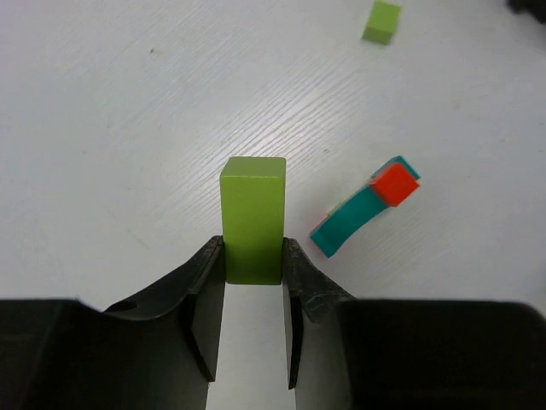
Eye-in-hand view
In this picture, how far from the camera is point x=156, y=136, in cm?
In this image, the depth of point x=156, y=136 is roughly 34.0 cm.
In this picture, how far from the camera is point x=104, y=389, in cm?
In this image, the depth of point x=104, y=389 is roughly 4.7 cm.
In this picture, how far from the camera is point x=32, y=125, in cm?
In this image, the depth of point x=32, y=125 is roughly 35.1 cm.
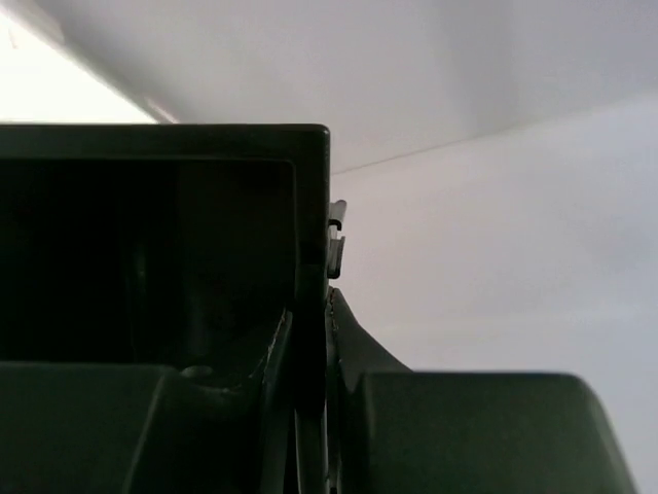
In this picture, how far from the camera is point x=435, y=199, in cm?
In this image, the depth of point x=435, y=199 is roughly 52.7 cm.
In this picture, how far from the camera is point x=257, y=120, in cm?
In this image, the depth of point x=257, y=120 is roughly 50.8 cm.
In this picture, how far from the camera is point x=567, y=285, in cm?
In this image, the depth of point x=567, y=285 is roughly 42.6 cm.
